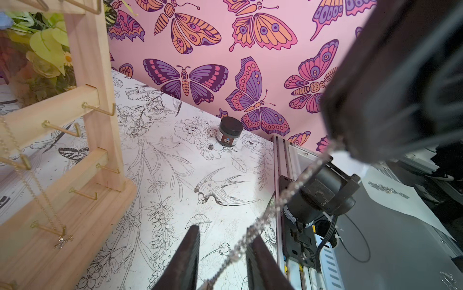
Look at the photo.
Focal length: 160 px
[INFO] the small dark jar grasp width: 63 millimetres
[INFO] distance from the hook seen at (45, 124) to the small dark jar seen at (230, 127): 370 millimetres
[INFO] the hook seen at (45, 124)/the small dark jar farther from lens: The small dark jar
